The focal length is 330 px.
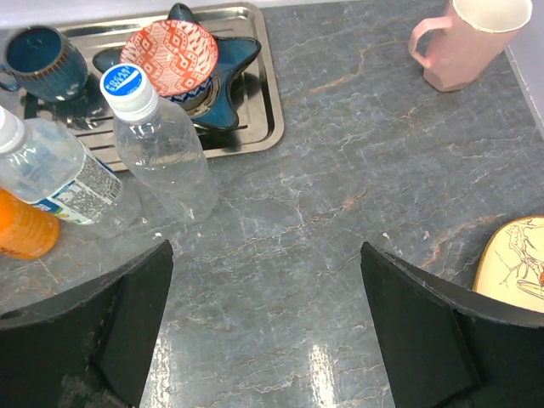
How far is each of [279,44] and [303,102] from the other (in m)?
0.108

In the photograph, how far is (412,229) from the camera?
0.391 m

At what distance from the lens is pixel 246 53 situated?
43.5cm

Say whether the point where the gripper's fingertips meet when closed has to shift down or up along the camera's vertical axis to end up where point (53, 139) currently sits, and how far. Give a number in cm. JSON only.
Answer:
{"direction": "up", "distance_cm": 7.1}

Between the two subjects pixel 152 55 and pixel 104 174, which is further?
pixel 152 55

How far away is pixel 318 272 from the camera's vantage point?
0.375 metres

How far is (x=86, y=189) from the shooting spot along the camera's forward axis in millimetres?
289

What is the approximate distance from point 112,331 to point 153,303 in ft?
0.106

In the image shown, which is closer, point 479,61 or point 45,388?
point 45,388

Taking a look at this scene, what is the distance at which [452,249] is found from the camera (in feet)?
1.253

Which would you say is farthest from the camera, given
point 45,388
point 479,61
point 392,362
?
point 479,61

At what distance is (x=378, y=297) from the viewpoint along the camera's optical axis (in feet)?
0.408

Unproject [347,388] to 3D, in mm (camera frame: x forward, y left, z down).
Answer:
(334, -78, 187)

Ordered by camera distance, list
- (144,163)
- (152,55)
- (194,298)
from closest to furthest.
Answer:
(144,163), (194,298), (152,55)

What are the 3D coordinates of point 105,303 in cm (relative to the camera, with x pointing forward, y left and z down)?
(9.0, 4.5, 2.7)

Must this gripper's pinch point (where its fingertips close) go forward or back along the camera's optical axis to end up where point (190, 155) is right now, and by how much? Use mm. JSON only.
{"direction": "forward", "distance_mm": 124}

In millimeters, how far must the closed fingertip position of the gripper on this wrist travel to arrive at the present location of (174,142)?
140

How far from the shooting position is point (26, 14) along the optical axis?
1.666 feet

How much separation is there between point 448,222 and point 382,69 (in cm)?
23.3

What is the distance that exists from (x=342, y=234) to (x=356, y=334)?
110 millimetres

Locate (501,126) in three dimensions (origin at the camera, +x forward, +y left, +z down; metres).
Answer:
(0.437, -0.307, -0.104)

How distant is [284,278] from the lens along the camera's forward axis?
37.3 centimetres

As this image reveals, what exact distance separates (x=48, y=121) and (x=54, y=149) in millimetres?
27

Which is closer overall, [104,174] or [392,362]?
[392,362]

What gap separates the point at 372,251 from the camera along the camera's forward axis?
0.437 feet

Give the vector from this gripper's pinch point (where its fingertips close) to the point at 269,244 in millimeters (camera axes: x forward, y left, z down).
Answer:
(237, 0, 25)
